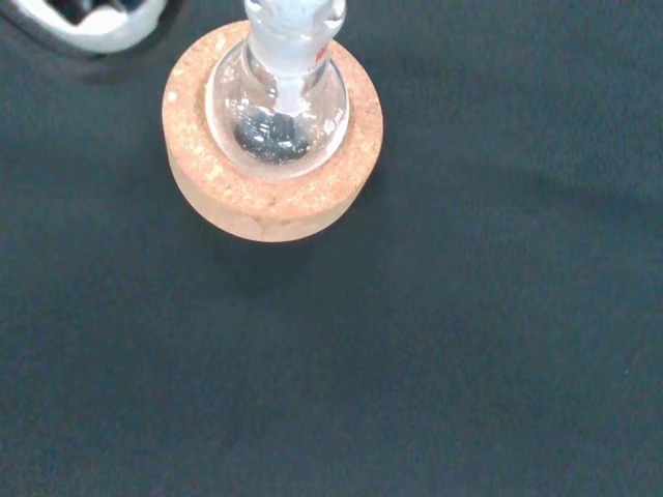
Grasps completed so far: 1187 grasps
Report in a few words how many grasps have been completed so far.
1187 grasps
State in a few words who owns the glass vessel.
Can't tell from the photo.
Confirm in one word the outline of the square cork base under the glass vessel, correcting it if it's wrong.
Round
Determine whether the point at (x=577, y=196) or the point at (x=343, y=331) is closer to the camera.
point at (x=343, y=331)
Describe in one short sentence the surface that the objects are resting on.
They are resting on a dark, plain, cloth-like surface.
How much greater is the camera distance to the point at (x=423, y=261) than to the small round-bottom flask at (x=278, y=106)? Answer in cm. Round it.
5
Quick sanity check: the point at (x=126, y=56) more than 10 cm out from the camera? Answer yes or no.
yes
